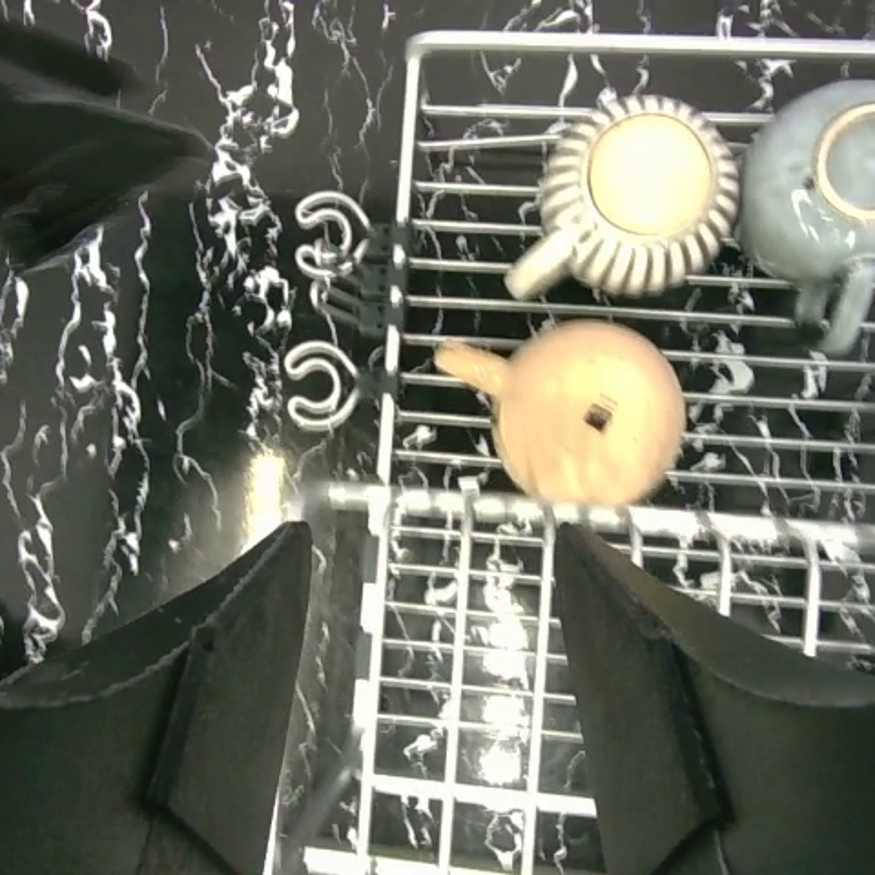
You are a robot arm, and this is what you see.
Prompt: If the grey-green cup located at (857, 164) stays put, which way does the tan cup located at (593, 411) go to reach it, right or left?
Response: right

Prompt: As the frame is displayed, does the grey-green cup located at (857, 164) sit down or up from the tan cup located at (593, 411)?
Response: up

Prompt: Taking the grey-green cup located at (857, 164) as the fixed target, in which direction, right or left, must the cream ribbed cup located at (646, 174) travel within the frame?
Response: right

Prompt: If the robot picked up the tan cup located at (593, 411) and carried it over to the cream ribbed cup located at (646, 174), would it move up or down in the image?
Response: up

